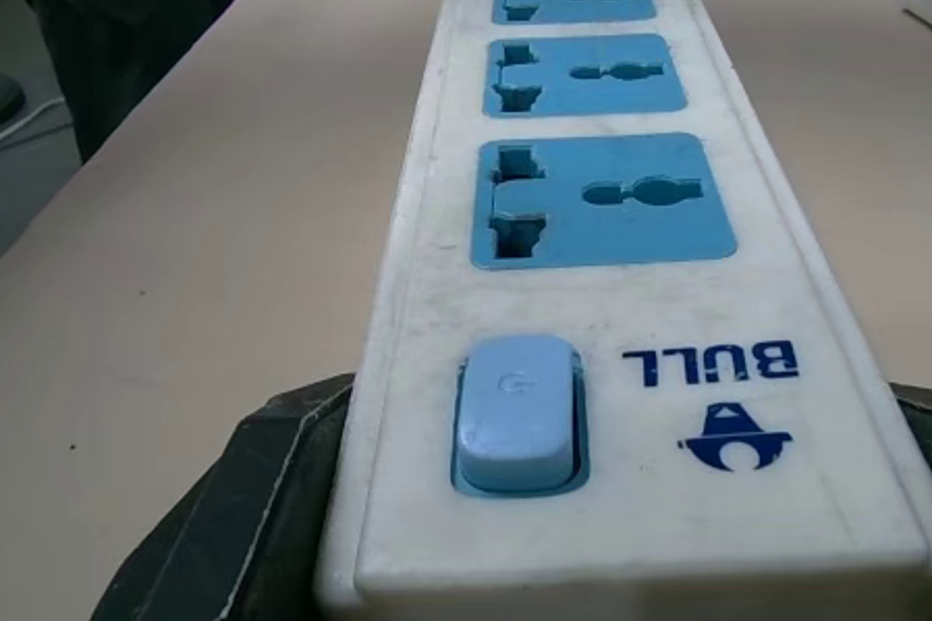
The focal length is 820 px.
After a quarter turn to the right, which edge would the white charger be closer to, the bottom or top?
Bottom.
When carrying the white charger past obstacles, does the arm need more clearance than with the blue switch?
Yes.
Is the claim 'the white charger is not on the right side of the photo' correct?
No.
